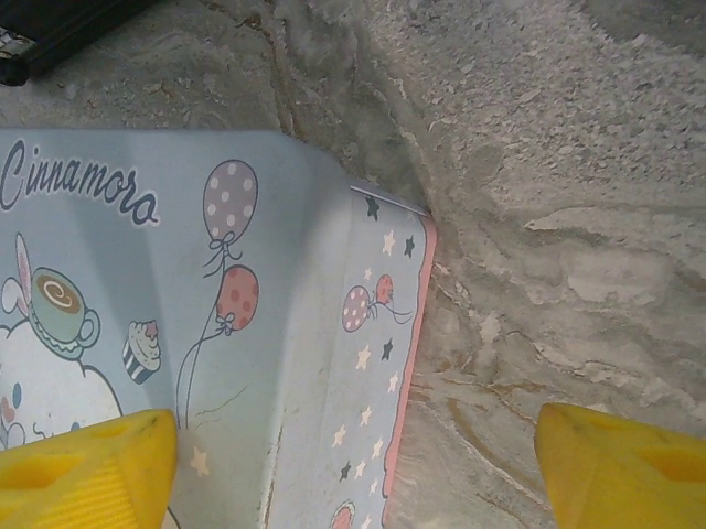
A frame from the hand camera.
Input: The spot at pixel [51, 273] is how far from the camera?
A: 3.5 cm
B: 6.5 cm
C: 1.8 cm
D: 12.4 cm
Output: D
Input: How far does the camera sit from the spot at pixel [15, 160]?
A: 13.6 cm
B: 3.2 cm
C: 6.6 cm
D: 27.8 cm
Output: A
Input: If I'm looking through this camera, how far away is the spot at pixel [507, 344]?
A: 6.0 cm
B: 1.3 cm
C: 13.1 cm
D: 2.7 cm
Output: C
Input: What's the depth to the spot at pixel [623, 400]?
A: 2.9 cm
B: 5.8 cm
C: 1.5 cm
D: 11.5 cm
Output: D
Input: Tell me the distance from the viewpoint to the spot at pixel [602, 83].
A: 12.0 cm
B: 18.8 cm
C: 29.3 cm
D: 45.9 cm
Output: A
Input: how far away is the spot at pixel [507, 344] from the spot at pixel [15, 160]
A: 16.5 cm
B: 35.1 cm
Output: A
